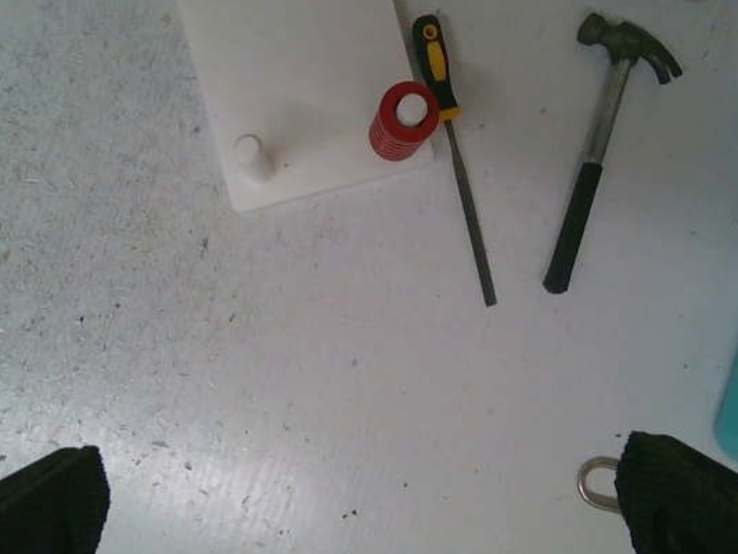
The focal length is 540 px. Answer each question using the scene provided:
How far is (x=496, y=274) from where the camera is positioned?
33.4 centimetres

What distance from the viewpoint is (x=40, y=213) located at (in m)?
0.30

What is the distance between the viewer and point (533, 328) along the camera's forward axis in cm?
33.7

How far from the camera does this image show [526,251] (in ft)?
1.10

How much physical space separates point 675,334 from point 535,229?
11.5 centimetres

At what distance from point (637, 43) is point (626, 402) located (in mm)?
220

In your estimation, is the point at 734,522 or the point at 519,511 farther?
the point at 519,511

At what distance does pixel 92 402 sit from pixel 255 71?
21.4 centimetres

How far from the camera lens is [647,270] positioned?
346 mm

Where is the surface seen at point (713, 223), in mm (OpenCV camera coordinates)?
(221, -34, 351)

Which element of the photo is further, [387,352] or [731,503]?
[387,352]

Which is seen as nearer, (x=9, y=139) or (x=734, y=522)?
(x=734, y=522)

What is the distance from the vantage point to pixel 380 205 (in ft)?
1.07

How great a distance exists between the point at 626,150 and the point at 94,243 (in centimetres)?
32.9

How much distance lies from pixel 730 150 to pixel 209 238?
33.4cm

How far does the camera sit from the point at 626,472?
9.3cm

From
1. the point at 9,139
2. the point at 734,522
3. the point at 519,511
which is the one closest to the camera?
the point at 734,522

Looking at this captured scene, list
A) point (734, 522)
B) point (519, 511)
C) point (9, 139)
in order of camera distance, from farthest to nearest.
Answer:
point (519, 511)
point (9, 139)
point (734, 522)

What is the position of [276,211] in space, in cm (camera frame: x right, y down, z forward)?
(-5.5, -3.9, 31.7)

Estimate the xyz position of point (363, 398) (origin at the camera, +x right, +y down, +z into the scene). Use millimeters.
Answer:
(-4, 73, 325)

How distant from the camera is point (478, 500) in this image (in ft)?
1.09

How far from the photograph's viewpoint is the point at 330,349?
1.057 feet

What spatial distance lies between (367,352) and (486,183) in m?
0.13
